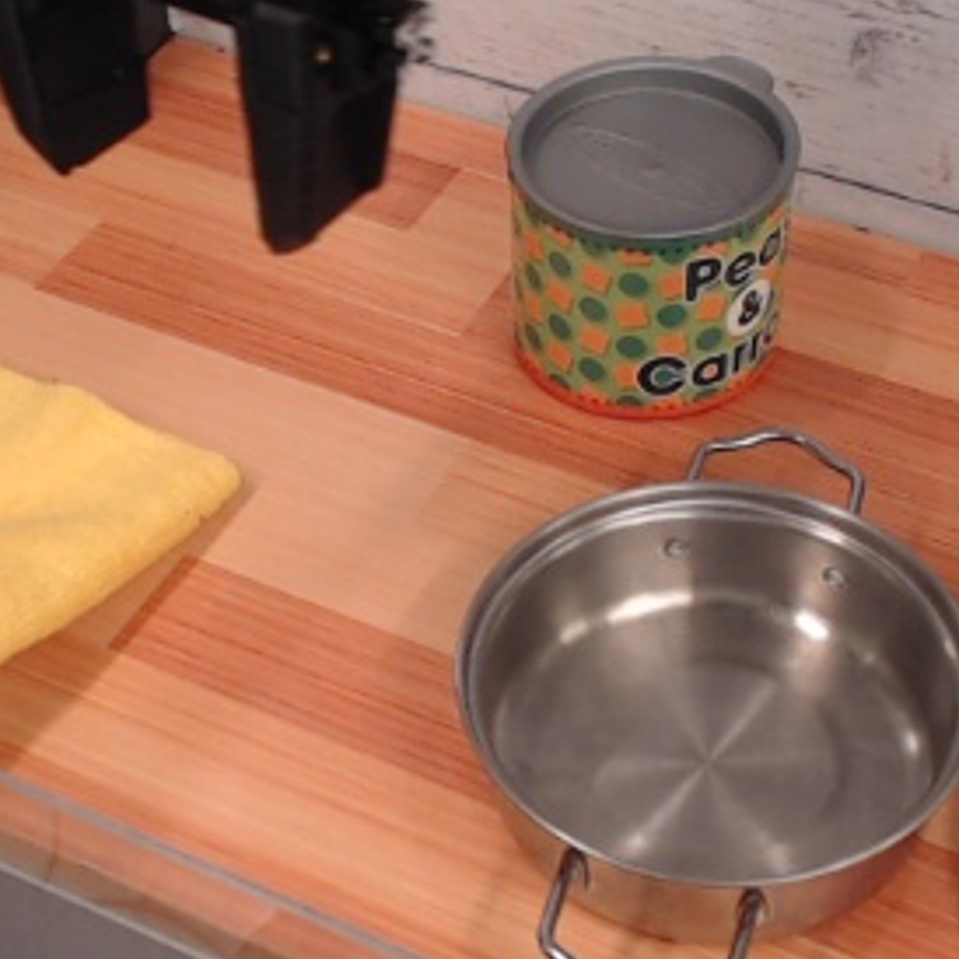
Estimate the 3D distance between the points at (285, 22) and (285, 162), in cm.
2.8
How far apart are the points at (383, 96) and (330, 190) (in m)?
0.019
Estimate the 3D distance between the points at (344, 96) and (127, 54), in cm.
7.1
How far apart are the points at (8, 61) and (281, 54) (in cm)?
6.9
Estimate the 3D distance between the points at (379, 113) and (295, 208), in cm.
2.4
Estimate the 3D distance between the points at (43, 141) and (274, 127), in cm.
6.3
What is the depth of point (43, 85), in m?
0.385
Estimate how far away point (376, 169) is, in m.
0.379
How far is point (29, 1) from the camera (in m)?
0.374
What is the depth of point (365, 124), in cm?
37.4
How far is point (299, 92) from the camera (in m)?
0.342
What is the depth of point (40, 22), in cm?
37.8
